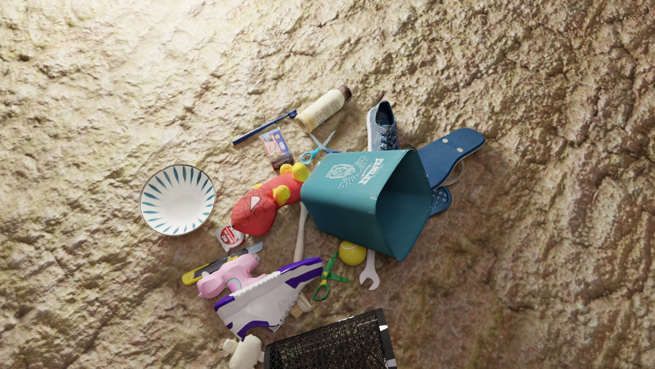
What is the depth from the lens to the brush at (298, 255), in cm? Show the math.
Edge pixels: (304, 205), (297, 317)
Actual size parallel to the image plane ≈ 26.0 cm
Apparent size = sqrt((304 - 297)^2 + (317 - 205)^2) = 112 px
Focal length ≈ 470 px
Distance = focal length * actual size / apparent size = 470 * 26.0 / 112 = 109.1 cm
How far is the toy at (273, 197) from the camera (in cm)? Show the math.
Edge pixels: (238, 230), (305, 165)
Actual size parallel to the image plane ≈ 22.1 cm
Apparent size = sqrt((305 - 238)^2 + (230 - 165)^2) = 93 px
Distance = focal length * actual size / apparent size = 470 * 22.1 / 93 = 111.7 cm
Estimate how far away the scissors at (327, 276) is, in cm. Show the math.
Edge pixels: (336, 251), (313, 300)
Actual size parallel to the image plane ≈ 12.5 cm
Apparent size = sqrt((336 - 313)^2 + (300 - 251)^2) = 54 px
Distance = focal length * actual size / apparent size = 470 * 12.5 / 54 = 108.8 cm
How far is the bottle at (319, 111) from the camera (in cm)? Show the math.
Edge pixels: (300, 126), (349, 88)
Actual size parallel to the image plane ≈ 16.4 cm
Apparent size = sqrt((349 - 300)^2 + (126 - 88)^2) = 62 px
Distance = focal length * actual size / apparent size = 470 * 16.4 / 62 = 124.3 cm
